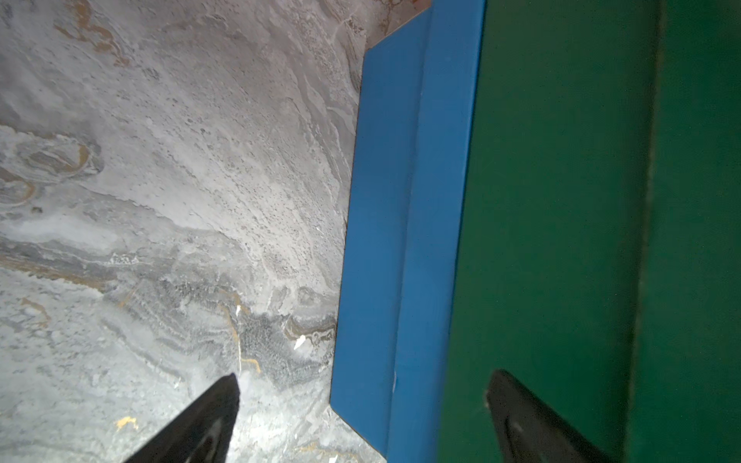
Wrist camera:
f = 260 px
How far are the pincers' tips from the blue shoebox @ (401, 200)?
Distance from the claw tips to the blue shoebox @ (401, 200) is estimated at 13.4 cm.

